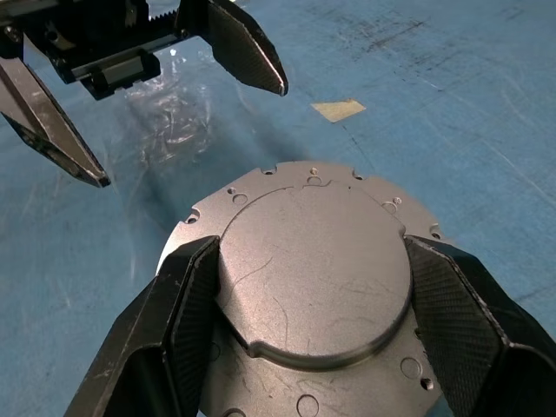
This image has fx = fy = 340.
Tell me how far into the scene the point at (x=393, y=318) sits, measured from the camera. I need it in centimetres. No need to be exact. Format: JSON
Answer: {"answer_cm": 8}
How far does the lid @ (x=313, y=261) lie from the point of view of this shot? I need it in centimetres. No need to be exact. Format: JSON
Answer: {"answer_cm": 9}
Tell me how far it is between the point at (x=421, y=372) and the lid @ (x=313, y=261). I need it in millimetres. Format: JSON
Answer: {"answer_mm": 37}
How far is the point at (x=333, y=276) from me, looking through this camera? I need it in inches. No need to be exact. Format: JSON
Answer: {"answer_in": 4}
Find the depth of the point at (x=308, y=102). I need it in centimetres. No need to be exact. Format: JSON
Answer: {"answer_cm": 23}
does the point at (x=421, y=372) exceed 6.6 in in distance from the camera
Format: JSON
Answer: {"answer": false}
